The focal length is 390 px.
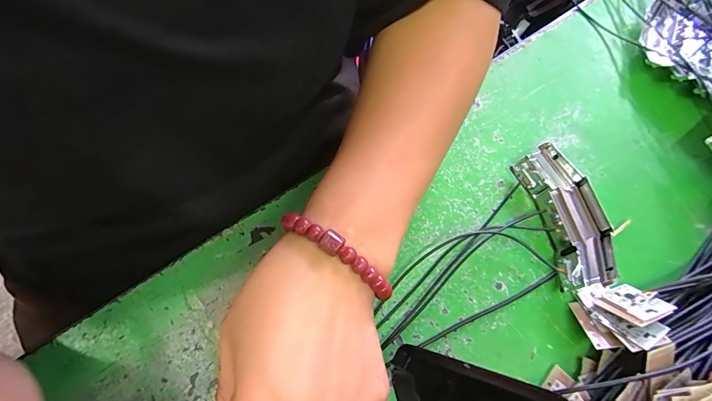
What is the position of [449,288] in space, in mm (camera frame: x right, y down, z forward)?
(62, 58, 254)

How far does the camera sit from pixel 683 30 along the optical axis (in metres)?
0.340

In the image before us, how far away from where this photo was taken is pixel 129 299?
0.802ft

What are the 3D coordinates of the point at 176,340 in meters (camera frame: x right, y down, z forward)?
(-0.109, 0.085, 0.234)

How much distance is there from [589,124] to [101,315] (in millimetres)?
382

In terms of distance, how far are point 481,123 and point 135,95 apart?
245 mm

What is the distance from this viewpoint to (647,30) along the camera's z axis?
0.349m

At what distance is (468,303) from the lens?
0.818 ft

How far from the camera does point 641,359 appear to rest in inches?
8.25

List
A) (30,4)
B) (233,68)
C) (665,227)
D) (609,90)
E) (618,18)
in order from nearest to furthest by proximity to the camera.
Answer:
(30,4) → (233,68) → (665,227) → (609,90) → (618,18)

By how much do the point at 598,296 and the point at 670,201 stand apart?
0.347 ft

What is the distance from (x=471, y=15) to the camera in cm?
22.4

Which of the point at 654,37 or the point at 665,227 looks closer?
the point at 665,227

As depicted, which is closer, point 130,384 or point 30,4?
point 30,4

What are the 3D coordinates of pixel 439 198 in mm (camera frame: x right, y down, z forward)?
(61, -1, 281)

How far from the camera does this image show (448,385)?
21.1cm

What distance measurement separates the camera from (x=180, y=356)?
9.11 inches

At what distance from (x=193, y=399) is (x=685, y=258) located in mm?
336

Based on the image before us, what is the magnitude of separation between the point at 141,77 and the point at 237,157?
105 millimetres

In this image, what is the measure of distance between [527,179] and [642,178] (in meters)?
0.095

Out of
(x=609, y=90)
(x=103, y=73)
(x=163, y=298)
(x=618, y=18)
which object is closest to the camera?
(x=103, y=73)

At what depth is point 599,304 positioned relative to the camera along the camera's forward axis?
9.48 inches

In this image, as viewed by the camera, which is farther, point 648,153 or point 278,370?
point 648,153
